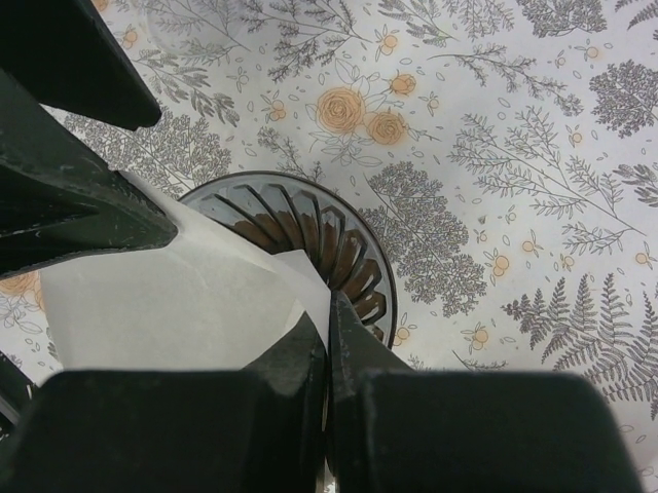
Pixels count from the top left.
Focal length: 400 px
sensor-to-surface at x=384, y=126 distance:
32.7 cm
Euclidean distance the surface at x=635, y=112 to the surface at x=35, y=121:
39.6 cm
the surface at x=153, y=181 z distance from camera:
33.3 cm
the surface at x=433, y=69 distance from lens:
32.8 cm
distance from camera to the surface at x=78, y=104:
14.2 cm
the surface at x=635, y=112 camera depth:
31.9 cm
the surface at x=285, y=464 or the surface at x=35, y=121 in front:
the surface at x=285, y=464
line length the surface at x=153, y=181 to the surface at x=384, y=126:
19.5 cm
